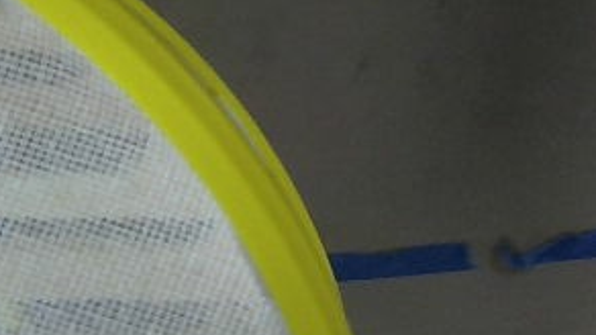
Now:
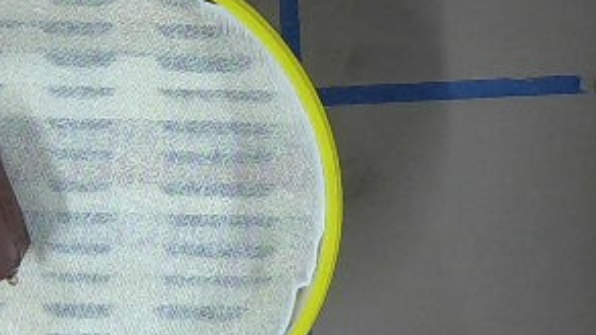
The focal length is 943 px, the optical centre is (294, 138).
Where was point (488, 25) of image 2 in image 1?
[311, 172]
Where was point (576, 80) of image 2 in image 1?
[460, 251]
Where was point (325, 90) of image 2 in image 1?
hidden
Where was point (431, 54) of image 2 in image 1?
hidden
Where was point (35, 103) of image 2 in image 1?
out of view
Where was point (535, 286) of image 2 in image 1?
out of view
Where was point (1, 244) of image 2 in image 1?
out of view
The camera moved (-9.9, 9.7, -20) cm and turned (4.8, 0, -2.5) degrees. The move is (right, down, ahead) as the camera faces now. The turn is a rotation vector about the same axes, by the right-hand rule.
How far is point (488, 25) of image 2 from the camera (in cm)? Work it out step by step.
Same point in image 1: (311, 172)
Lens distortion: small
Without the rotation = (311, 172) rotated by (-4.8, 0, 2.5) degrees = (308, 252)
Disparity in y = 252 - 25 = 227 px
Pixels from centre = 252 - 138 = 114 px
Depth = (focal length · move down - pixels from centre · move ahead) / disparity = (943 · 9.7 - 114 · (-20)) / 227 = (9147.1 - (-2280)) / 227 = 11427.1 / 227 = 50.3 cm
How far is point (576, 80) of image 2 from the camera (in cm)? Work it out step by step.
Same point in image 1: (460, 251)
Lens distortion: small
Without the rotation = (460, 251) rotated by (-4.8, 0, 2.5) degrees = (455, 339)
Disparity in y = 339 - 80 = 259 px
Pixels from centre = 339 - 138 = 201 px
Depth = (focal length · move down - pixels from centre · move ahead) / disparity = (943 · 9.7 - 201 · (-20)) / 259 = (9147.1 - (-4020)) / 259 = 13167.1 / 259 = 50.8 cm
